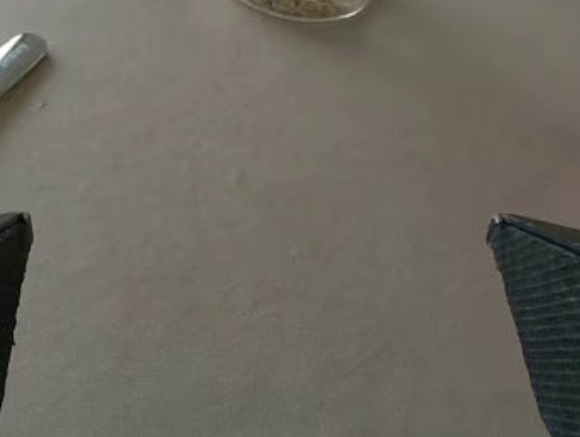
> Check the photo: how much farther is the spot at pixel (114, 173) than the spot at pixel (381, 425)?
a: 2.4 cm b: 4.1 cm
a
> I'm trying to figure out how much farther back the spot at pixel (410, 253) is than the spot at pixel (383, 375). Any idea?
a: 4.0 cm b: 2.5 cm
b
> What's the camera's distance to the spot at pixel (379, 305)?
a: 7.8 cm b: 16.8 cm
b
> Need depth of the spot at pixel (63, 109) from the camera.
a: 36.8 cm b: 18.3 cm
b
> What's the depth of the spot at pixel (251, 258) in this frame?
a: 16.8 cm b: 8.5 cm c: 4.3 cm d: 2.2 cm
a
